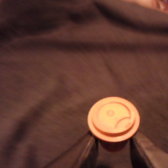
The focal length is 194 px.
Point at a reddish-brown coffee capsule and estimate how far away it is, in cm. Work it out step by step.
Pixel: (113, 118)
Edge pixels: (87, 119), (139, 119)
Span in pixels = 139 - 87 = 52 px
True span ≈ 3.0 cm
Distance from the camera = focal length * true span / span in pixels = 194 * 3.0 / 52 = 11.2 cm
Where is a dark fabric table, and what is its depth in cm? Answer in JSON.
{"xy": [31, 92], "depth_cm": 25.4}
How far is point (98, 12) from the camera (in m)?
0.358
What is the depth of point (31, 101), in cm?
24.4
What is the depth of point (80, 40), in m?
0.313
